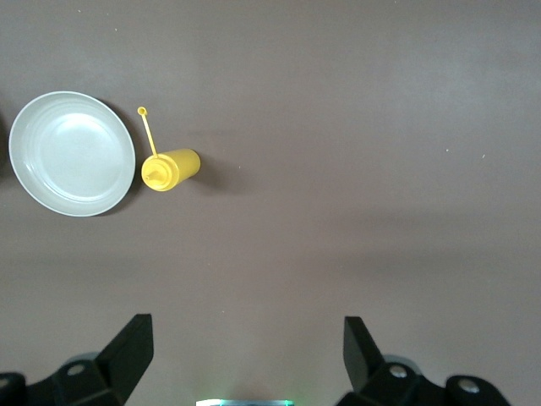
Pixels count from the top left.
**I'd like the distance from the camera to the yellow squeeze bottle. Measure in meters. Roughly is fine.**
0.41 metres

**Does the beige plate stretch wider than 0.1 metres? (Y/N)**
Y

